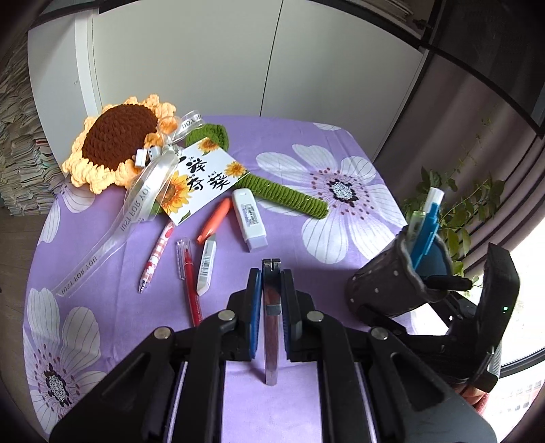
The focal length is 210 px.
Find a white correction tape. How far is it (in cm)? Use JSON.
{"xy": [249, 219], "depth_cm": 22.3}
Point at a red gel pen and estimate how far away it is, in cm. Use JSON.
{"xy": [189, 276], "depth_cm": 18.5}
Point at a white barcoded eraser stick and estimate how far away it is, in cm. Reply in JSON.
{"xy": [206, 268], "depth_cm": 18.4}
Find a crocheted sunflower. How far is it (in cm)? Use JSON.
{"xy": [115, 146], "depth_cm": 20.2}
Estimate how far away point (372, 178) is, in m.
0.34
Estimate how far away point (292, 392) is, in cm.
14.1
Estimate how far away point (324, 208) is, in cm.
24.9
